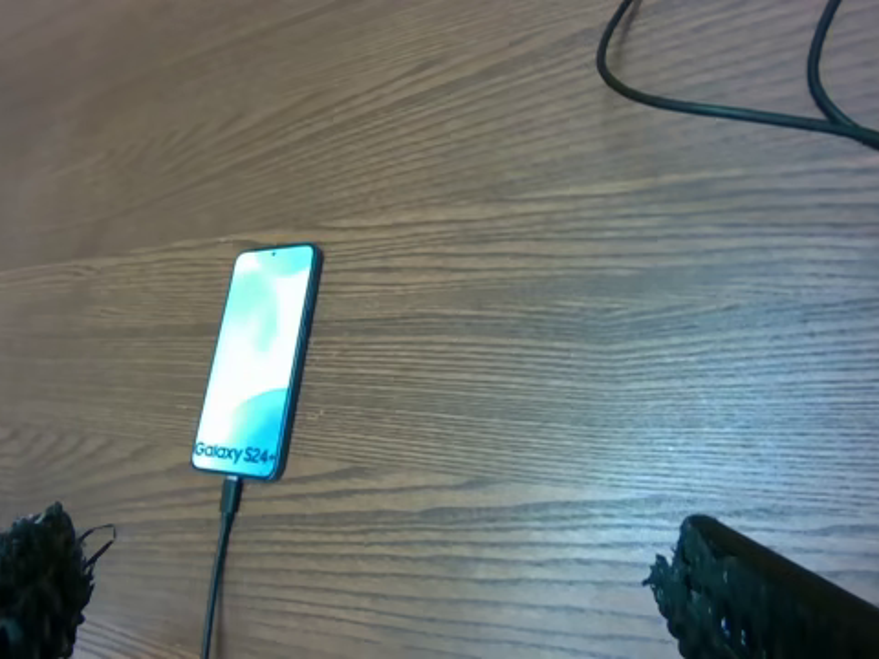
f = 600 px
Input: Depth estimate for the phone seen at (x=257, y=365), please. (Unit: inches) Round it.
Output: Roughly 16 in.
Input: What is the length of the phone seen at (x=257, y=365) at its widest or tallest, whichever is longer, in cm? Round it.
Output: Best guess, 16 cm.
